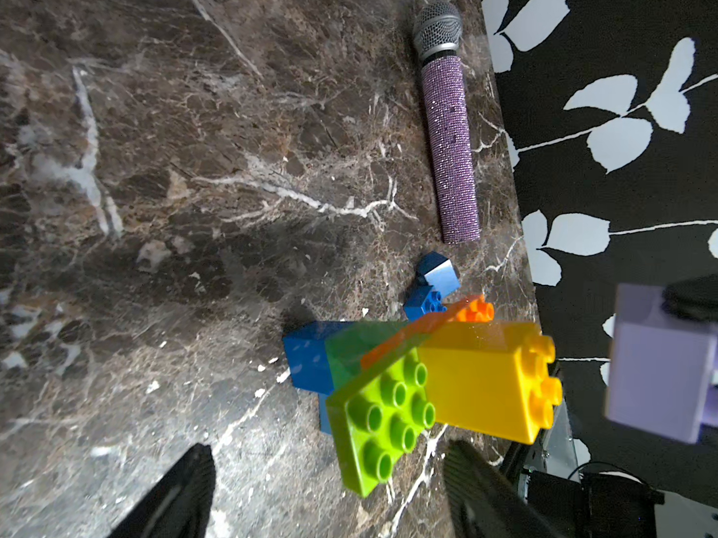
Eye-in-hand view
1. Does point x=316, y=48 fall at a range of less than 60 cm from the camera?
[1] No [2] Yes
[2]
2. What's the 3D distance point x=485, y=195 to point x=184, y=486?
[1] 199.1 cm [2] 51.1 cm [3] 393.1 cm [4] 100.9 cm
[2]
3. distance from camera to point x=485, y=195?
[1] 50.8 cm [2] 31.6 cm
[1]
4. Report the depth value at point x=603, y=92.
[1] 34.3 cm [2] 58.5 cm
[2]
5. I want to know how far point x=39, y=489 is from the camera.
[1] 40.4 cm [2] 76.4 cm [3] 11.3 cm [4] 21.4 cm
[3]
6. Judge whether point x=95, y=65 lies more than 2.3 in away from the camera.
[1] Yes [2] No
[1]
